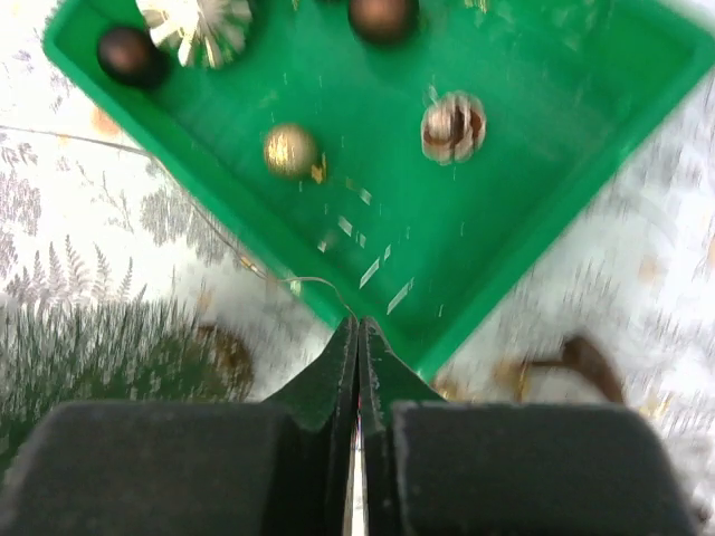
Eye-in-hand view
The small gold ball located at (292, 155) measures 37 mm across.
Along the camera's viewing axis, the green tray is 281 mm out.
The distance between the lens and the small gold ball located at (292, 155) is 294 mm.
